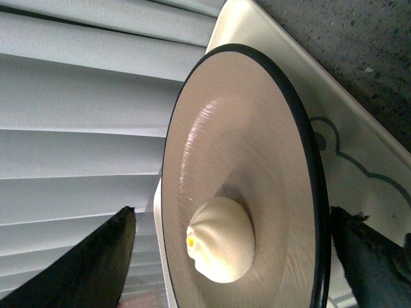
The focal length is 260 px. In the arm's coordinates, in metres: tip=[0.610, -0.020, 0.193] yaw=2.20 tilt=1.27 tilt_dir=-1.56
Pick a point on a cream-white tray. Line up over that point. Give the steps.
Cream-white tray: at (359, 155)
Where the gripper would land: (356, 207)
Gap right in the picture ≈ 0.003 m
Gap up in the picture ≈ 0.026 m
Picture right, in the arm's axes = (cos(yaw), sin(yaw)) = (cos(2.20), sin(2.20)) = (-0.589, 0.808)
Picture up, in the arm's axes = (-sin(yaw), cos(yaw)) = (-0.808, -0.589)
Move = gap right * picture right + gap up * picture up = 0.003 * (-0.589, 0.808) + 0.026 * (-0.808, -0.589) = (-0.023, -0.013) m
Target = tip + move = (0.610, -0.020) + (-0.023, -0.013) = (0.587, -0.033) m
Distance to move = sqrt((-0.023)^2 + (-0.013)^2) = 0.026 m
Lined up to begin with (within 0.02 m)? 0.026 >= 0.02, so no
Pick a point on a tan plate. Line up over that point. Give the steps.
Tan plate: at (257, 128)
Where the gripper would land: (356, 207)
Gap right in the picture ≈ -0.049 m
Gap up in the picture ≈ 0.045 m
Picture right, in the arm's axes = (cos(yaw), sin(yaw)) = (cos(2.20), sin(2.20)) = (-0.589, 0.808)
Picture up, in the arm's axes = (-sin(yaw), cos(yaw)) = (-0.808, -0.589)
Move = gap right * picture right + gap up * picture up = -0.049 * (-0.589, 0.808) + 0.045 * (-0.808, -0.589) = (-0.007, -0.066) m
Target = tip + move = (0.610, -0.020) + (-0.007, -0.066) = (0.603, -0.086) m
Distance to move = sqrt((-0.007)^2 + (-0.066)^2) = 0.066 m
Lined up to begin with (within 0.02 m)? 0.066 >= 0.02, so no
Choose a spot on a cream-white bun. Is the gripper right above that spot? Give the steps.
Cream-white bun: at (221, 239)
Where the gripper would land: (356, 207)
Gap right in the picture ≈ -0.057 m
Gap up in the picture ≈ -0.025 m
Picture right, in the arm's axes = (cos(yaw), sin(yaw)) = (cos(2.20), sin(2.20)) = (-0.589, 0.808)
Picture up, in the arm's axes = (-sin(yaw), cos(yaw)) = (-0.808, -0.589)
Move = gap right * picture right + gap up * picture up = -0.057 * (-0.589, 0.808) + (-0.025) * (-0.808, -0.589) = (0.054, -0.031) m
Target = tip + move = (0.610, -0.020) + (0.054, -0.031) = (0.664, -0.051) m
Distance to move = sqrt(0.054^2 + (-0.031)^2) = 0.062 m
Lined up (within 0.02 m)? 0.062 >= 0.02, so no
